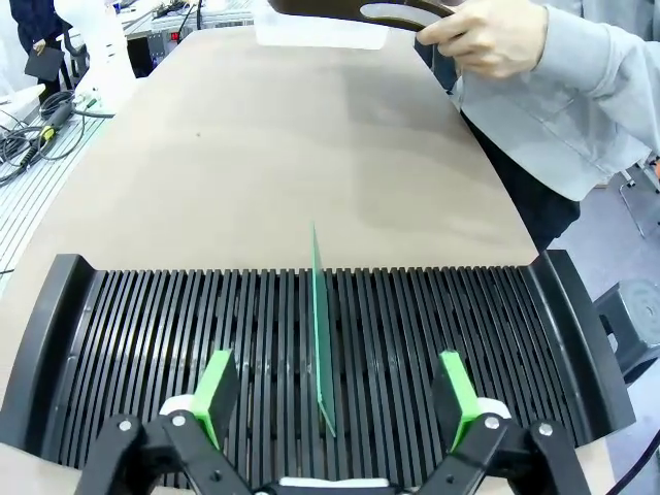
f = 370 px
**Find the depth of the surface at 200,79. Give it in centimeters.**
61.8 cm.

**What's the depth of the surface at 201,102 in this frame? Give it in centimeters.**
55.2 cm.

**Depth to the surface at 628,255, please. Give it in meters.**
1.588 m.

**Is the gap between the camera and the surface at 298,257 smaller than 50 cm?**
Yes.

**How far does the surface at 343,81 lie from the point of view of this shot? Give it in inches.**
24.2 in.

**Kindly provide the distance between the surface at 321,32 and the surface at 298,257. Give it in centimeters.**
61.3 cm.

